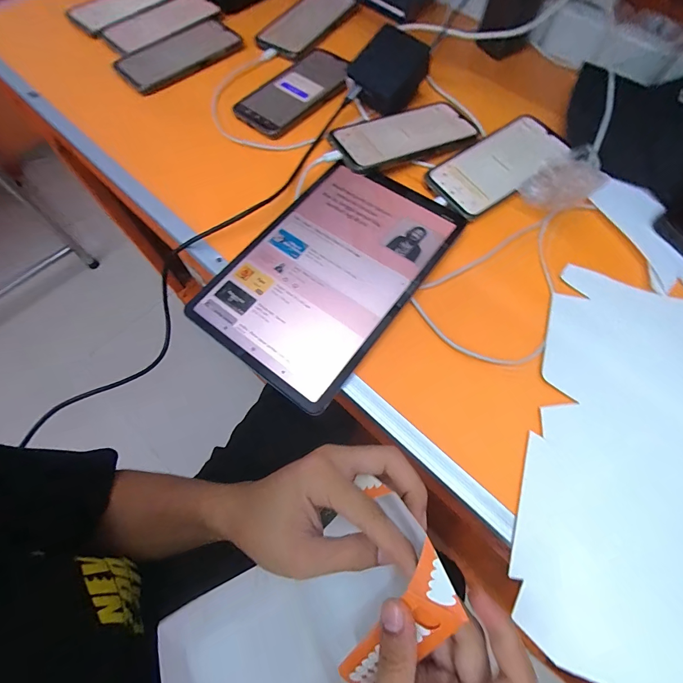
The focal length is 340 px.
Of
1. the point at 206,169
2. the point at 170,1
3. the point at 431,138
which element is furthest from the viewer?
the point at 206,169

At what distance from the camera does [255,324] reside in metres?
0.316

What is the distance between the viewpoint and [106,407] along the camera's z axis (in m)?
0.644

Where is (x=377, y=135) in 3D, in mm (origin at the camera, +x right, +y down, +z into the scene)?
(42, -239, 399)

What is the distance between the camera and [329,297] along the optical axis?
323 millimetres

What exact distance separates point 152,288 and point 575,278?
1571 millimetres

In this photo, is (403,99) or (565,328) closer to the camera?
(565,328)

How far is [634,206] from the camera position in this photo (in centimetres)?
36.8

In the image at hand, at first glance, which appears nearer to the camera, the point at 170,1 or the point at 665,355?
the point at 665,355

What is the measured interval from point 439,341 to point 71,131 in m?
0.539

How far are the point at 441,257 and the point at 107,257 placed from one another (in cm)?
157.7

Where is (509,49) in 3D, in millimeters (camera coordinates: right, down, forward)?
(240, -416, 489)

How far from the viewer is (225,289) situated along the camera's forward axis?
0.332 metres

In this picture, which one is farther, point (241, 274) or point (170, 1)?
point (170, 1)

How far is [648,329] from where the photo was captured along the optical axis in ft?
1.057

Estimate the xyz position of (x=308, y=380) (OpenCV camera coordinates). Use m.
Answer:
(-0.028, 0.033, 0.294)

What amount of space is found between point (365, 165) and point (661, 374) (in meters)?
0.352

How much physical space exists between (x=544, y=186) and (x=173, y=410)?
0.699m

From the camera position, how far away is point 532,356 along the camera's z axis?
1.009 ft

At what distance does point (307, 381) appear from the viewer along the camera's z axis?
294mm

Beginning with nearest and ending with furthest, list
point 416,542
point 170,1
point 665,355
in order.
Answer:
point 416,542 → point 665,355 → point 170,1

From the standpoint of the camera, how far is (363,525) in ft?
0.654

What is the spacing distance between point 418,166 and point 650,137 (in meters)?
0.286
